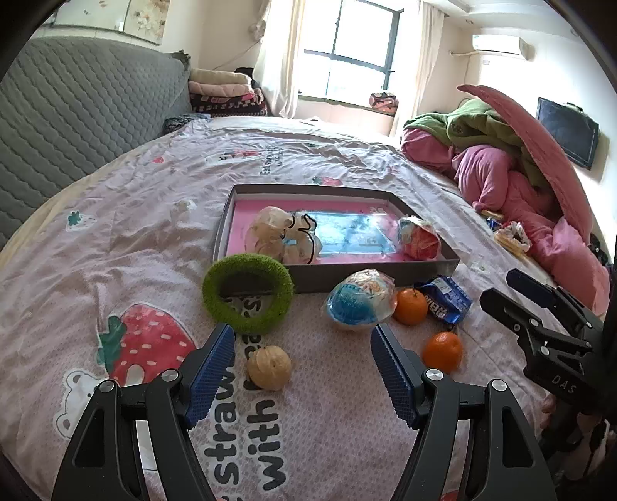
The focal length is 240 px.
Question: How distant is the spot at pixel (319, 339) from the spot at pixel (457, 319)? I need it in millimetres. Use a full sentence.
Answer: A straight line from the spot at pixel (457, 319) to the spot at pixel (319, 339) would be 141 millimeters long.

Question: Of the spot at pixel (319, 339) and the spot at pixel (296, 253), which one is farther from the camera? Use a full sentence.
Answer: As for the spot at pixel (296, 253) and the spot at pixel (319, 339), the farther away is the spot at pixel (296, 253).

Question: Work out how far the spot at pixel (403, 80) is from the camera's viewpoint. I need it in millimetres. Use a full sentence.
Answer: The distance between the lens and the spot at pixel (403, 80) is 2256 millimeters.

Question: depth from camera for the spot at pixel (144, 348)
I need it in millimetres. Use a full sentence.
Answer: Measured from the camera, the spot at pixel (144, 348) is 156 millimeters away.

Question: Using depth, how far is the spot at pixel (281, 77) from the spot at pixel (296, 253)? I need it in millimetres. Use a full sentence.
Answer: The spot at pixel (281, 77) and the spot at pixel (296, 253) sit about 2655 millimeters from each other.

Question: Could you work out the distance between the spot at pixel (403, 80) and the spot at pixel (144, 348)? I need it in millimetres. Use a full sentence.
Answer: From the spot at pixel (403, 80) to the spot at pixel (144, 348) it is 3580 millimeters.

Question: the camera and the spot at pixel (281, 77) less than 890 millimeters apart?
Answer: no

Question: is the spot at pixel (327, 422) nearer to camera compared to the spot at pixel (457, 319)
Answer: yes

